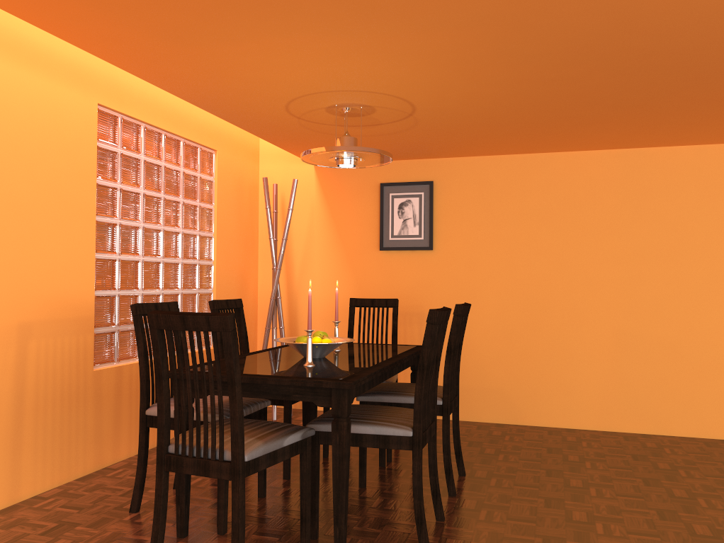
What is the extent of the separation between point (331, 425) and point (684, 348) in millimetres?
2528

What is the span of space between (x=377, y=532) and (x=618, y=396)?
2.16 m

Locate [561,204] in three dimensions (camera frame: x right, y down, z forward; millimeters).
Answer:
(1242, -415, 3912)

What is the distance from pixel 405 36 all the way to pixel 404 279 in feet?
7.41

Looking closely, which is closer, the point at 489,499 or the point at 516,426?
the point at 489,499

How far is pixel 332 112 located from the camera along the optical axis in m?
3.05

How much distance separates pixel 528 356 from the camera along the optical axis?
3.95 m

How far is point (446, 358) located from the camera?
2652 mm

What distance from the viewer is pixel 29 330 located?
8.37 ft

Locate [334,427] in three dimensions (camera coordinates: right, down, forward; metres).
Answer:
(-0.09, 0.50, 2.00)

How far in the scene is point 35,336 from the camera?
2.58 m

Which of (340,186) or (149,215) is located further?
(340,186)

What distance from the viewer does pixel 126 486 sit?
2715mm

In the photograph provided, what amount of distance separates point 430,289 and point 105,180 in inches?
82.8

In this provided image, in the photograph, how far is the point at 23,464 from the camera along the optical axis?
2.52m

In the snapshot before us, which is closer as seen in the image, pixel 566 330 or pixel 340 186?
pixel 566 330

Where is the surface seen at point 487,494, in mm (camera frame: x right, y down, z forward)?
(529, 939, 2644)

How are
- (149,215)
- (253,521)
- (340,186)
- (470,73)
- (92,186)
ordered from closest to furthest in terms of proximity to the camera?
(253,521) → (470,73) → (92,186) → (149,215) → (340,186)

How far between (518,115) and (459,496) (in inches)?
71.0

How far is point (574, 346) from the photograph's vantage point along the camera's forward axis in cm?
387

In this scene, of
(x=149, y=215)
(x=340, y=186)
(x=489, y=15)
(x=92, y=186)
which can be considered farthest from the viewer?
(x=340, y=186)

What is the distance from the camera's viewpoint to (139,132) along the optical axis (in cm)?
325

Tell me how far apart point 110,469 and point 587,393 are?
2721mm
